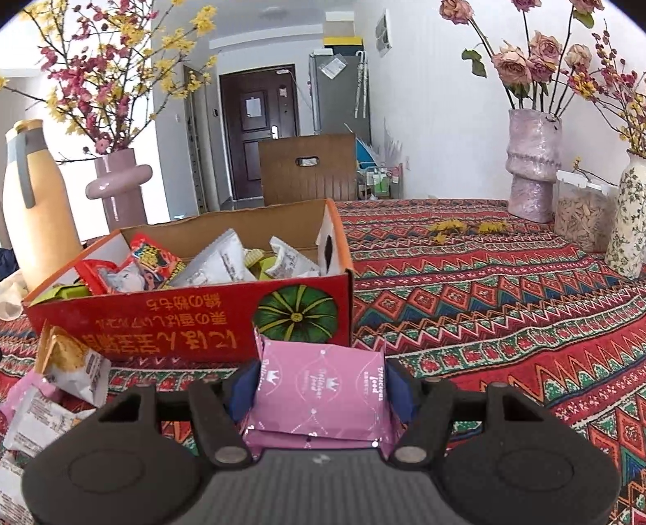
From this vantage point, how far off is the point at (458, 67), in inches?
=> That's 38.6 inches.
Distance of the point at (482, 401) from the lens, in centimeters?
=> Somewhere near 7.6 centimeters.
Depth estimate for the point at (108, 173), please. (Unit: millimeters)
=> Around 461 millimeters.
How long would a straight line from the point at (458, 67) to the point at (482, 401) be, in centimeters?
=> Looks like 134.4 centimeters.
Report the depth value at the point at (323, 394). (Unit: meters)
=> The camera is 0.106 meters from the point at (323, 394).
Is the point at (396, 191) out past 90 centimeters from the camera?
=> Yes.
